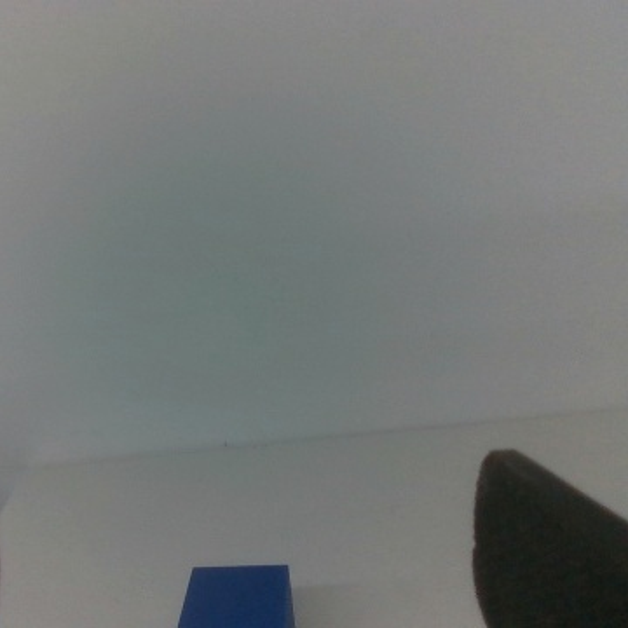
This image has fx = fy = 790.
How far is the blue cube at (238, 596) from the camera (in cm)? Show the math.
True size ≈ 5.1 cm
Opposite edges: (185, 596), (290, 596)
Size in pixels = 290 − 185 = 105 px
Depth = focal length × true size / size in pixels = 790 × 5.1 / 105 = 38.4 cm
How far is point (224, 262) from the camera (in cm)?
61.1
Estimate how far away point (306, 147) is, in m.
0.582
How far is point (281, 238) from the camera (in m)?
0.604
